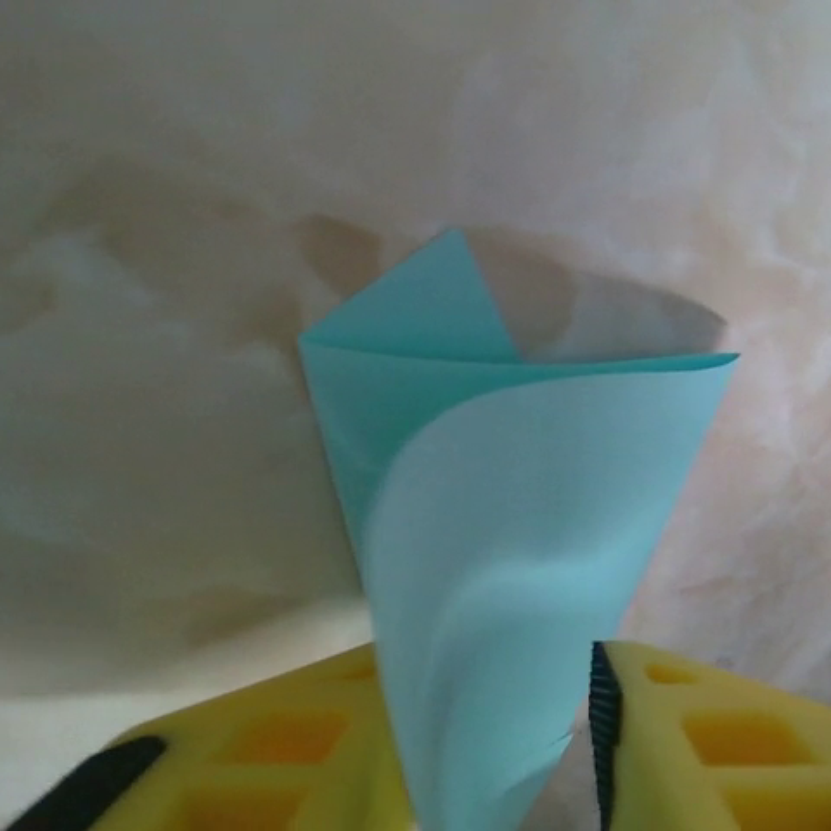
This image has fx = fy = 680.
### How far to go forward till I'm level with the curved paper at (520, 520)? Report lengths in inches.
0.7in

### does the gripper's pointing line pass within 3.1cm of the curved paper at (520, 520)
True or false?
true

